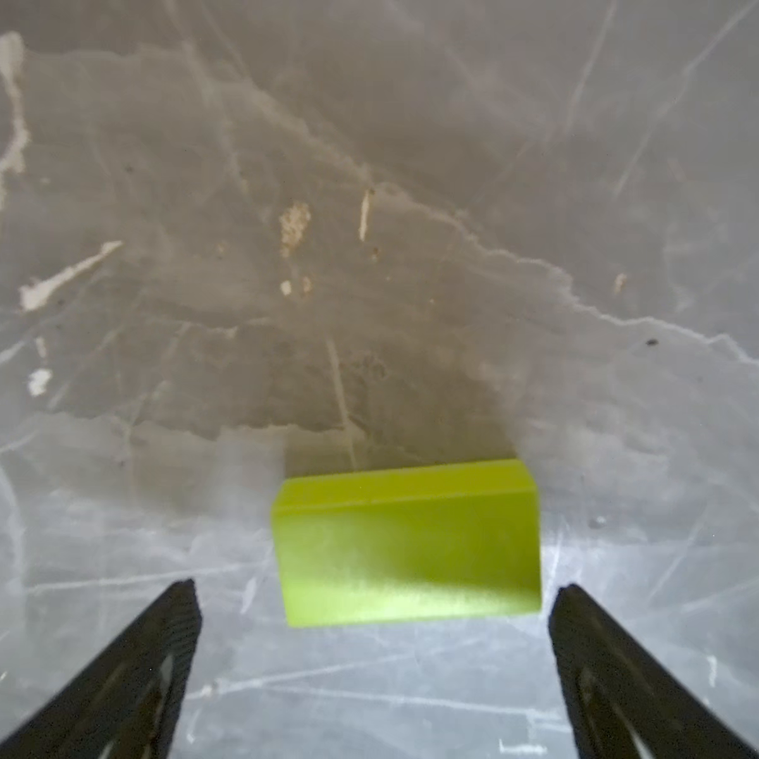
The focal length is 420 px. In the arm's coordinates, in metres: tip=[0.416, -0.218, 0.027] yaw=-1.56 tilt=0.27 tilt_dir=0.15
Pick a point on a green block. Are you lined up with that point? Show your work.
Green block: pixel (407, 546)
Going straight down, the gripper lands at: (367, 594)
Gap right in the image ≈ 0.009 m
Gap up in the image ≈ 0.012 m
Image right, in the arm's axes = (cos(yaw), sin(yaw)) = (cos(-1.56), sin(-1.56)) = (0.011, -1.000)
Image up, in the arm's axes = (-sin(yaw), cos(yaw)) = (1.000, 0.011)
Move = gap right × image right + gap up × image up = 0.009 × (0.011, -1.000) + 0.012 × (1.000, 0.011) = (0.012, -0.009) m
Goal = tip + move = (0.416, -0.218) + (0.012, -0.009) = (0.428, -0.227) m
Length of the move = √(0.012² + (-0.009)²) = 0.015 m
Lined up (within 0.02 m)? 0.015 < 0.02, so yes
